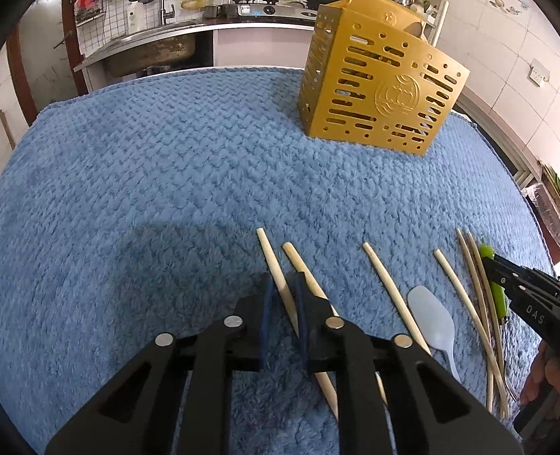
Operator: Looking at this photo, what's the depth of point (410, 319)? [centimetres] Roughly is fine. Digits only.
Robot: 12
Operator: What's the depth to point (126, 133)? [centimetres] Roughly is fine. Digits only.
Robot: 18
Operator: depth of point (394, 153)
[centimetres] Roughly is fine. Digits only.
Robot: 21
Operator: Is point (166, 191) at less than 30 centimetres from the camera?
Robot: Yes
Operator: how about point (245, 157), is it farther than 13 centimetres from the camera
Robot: Yes
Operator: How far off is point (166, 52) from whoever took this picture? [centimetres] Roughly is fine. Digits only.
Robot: 64
